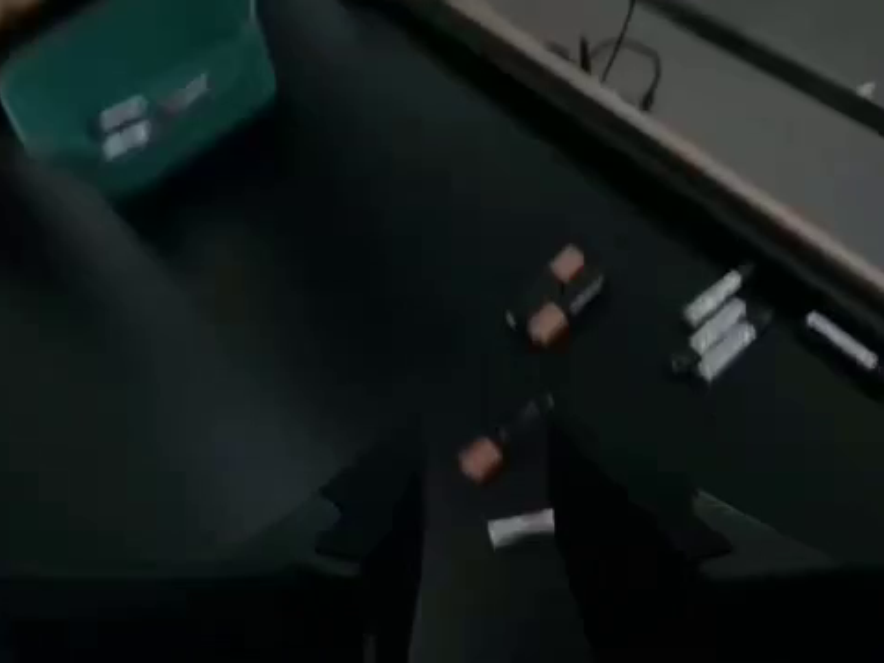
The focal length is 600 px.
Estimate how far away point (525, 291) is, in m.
0.29
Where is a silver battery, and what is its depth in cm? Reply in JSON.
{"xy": [709, 332], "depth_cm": 26.9}
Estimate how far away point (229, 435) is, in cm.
29.9
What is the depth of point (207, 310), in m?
0.34
